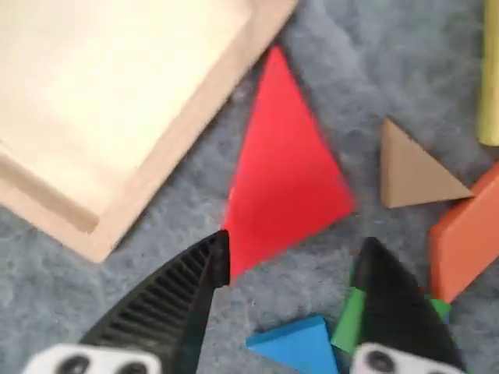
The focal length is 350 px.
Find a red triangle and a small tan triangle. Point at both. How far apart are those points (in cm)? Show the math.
Red triangle: pixel (284, 164), depth ≈ 13.3 cm
Small tan triangle: pixel (413, 172), depth ≈ 13.3 cm
Difference across the image ≈ 4.8 cm
Depth difference = 13.3 − 13.3 = 0.0 cm
Straight-line distance = √(difference across the image² + depth difference²) = √(4.8² + 0.0²) = 4.8 cm
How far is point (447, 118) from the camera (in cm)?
13.5
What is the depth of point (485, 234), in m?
0.14
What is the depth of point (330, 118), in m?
0.14
